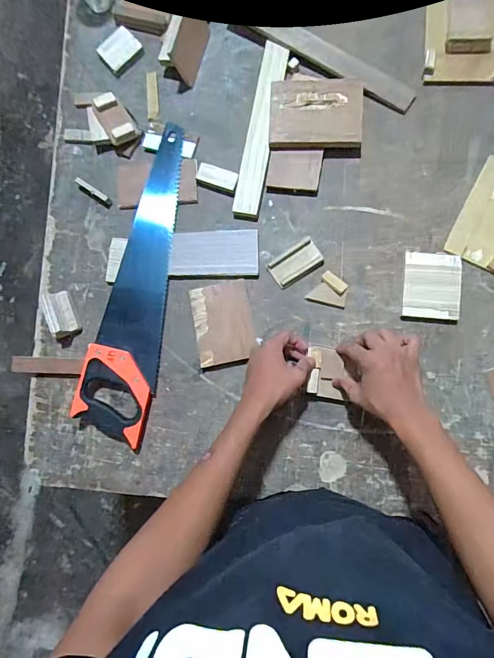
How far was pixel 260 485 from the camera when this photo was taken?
2.075 feet

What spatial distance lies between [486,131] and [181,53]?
0.513 m

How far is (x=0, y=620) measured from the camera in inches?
61.12

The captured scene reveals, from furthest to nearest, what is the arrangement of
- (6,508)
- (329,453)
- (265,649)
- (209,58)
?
(6,508), (209,58), (329,453), (265,649)

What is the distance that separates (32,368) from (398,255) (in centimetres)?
64.4

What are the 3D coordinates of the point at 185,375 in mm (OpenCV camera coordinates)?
(-101, 76, 651)

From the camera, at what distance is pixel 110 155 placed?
69.5 cm

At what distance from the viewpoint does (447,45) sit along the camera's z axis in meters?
0.648

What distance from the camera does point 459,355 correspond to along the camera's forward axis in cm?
61.8

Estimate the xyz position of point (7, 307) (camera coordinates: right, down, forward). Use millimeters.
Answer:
(-998, -88, 1650)

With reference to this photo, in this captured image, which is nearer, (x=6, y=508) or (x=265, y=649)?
(x=265, y=649)

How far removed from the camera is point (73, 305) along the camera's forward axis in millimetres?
675

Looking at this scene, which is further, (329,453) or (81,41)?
(81,41)

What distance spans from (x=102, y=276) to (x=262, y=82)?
42.4 cm

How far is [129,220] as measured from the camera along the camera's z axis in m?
0.688

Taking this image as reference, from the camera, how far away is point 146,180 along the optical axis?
676mm

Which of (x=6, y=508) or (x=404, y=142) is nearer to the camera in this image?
(x=404, y=142)

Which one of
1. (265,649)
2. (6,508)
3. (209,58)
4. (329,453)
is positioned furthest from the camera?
(6,508)

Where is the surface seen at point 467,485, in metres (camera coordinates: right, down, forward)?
(0.227, 0.161, 0.407)

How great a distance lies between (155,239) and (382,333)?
1.283 feet

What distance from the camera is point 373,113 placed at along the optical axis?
0.655 meters

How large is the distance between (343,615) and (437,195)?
0.612m

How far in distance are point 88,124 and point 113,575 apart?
69.3cm
